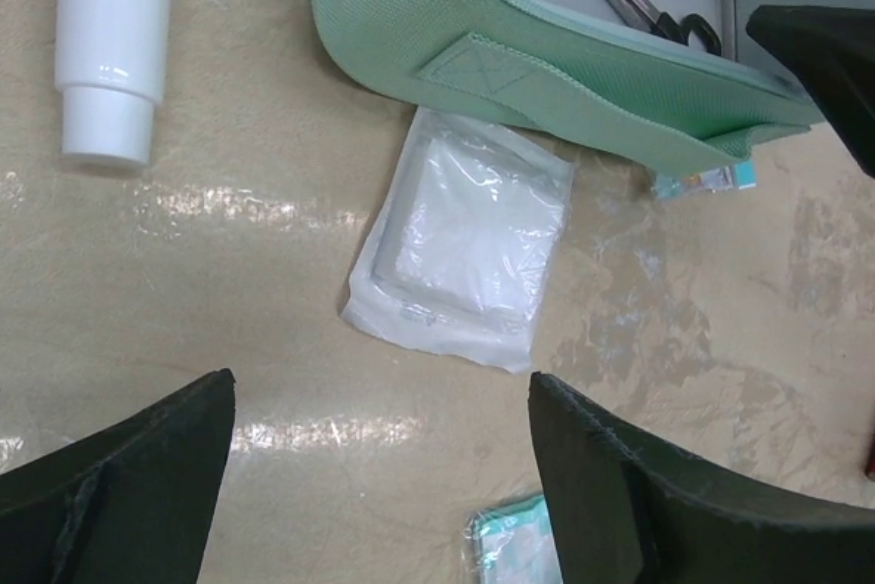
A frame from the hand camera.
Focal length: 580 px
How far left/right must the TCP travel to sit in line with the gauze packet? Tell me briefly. Probably 3.0 cm right.
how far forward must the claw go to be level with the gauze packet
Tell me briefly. Approximately 9.6 cm.
